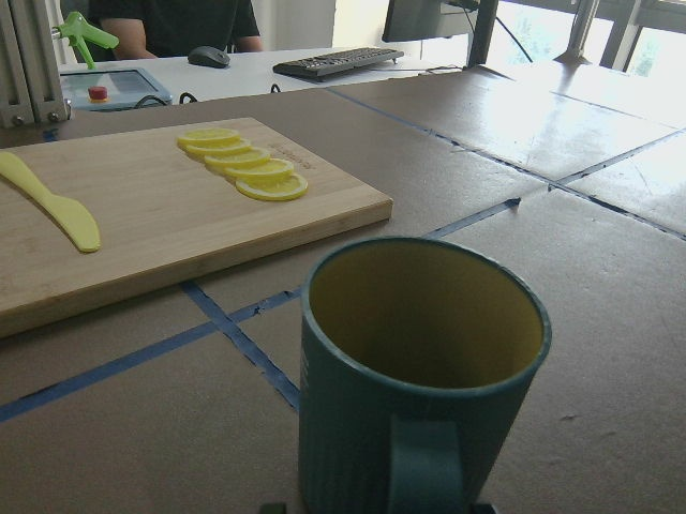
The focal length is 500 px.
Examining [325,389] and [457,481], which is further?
[325,389]

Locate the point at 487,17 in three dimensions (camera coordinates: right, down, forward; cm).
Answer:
(31.7, -53.5, 109.8)

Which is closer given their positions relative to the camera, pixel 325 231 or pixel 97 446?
pixel 97 446

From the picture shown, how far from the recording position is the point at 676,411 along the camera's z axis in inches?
10.42

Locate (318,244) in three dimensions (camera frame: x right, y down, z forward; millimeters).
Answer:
(-18, -11, 373)

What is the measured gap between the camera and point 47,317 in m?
0.270

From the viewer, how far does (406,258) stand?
19.9 centimetres

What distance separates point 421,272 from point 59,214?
0.263 metres

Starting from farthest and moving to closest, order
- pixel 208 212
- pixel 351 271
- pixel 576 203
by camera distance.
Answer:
1. pixel 576 203
2. pixel 208 212
3. pixel 351 271

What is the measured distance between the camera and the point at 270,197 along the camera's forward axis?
389mm

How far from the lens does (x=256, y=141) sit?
50.2 centimetres

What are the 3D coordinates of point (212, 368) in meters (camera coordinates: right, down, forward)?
(-0.068, 0.057, 0.259)

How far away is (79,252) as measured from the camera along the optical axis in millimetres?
307

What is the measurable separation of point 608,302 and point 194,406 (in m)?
0.282

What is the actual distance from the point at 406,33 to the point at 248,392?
0.986 m

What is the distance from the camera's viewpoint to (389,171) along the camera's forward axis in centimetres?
51.0

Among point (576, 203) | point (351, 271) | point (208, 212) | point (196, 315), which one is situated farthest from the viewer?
point (576, 203)

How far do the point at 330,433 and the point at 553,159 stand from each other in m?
0.538

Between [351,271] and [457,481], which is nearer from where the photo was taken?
[457,481]

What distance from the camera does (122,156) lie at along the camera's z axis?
43.5 cm

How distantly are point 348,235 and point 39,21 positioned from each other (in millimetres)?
371

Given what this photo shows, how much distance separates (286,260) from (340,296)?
16.5cm

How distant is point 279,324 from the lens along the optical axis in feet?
0.959
